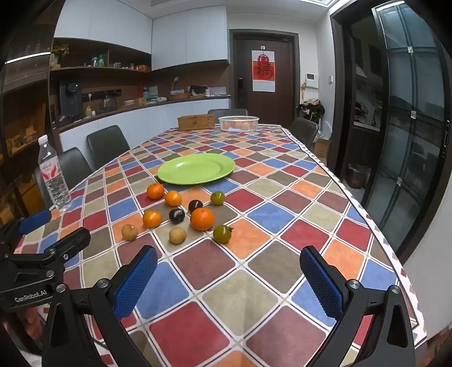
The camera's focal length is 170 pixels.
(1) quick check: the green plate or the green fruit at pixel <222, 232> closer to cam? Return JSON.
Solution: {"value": "green fruit"}
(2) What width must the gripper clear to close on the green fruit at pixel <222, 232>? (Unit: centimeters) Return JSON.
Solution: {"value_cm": 2.8}
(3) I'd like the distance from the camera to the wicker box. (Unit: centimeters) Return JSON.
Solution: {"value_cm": 110.0}
